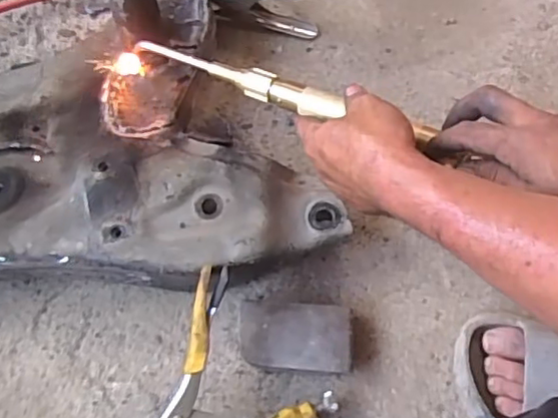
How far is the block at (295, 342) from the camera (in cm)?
56.8
